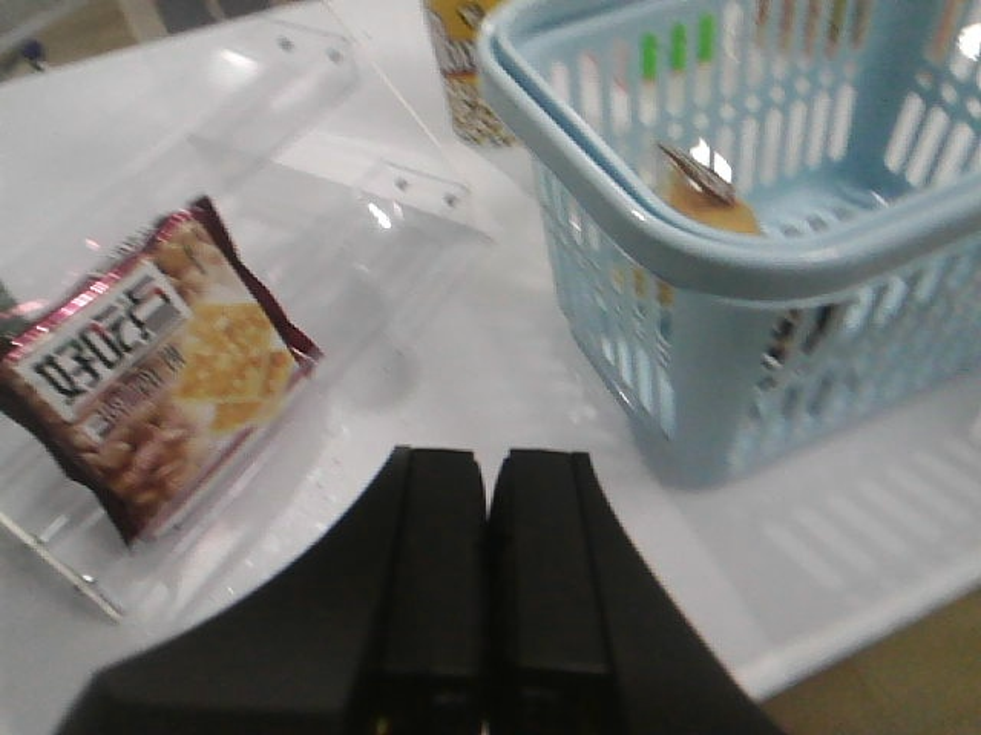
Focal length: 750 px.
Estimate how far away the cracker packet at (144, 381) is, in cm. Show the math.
True span ≈ 13.7 cm
Edge pixels: (49, 450), (269, 291)
Span in pixels = √((269 − 49)² + (450 − 291)²) = 271 px
Depth = focal length × true span ÷ span in pixels = 750 × 13.7 ÷ 271 = 37.9 cm
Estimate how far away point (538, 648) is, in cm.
7.3
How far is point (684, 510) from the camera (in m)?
0.394
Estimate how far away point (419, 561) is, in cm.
8.6
